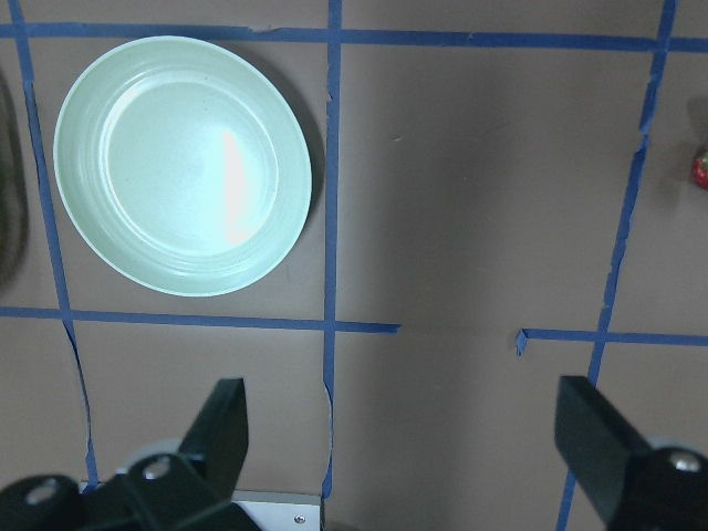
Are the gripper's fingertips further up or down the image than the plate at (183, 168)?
down

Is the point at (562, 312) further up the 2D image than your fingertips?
yes

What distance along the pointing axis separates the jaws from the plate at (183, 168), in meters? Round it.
about 0.26 meters

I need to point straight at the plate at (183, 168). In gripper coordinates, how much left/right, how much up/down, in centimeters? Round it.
left 16 centimeters, up 6 centimeters

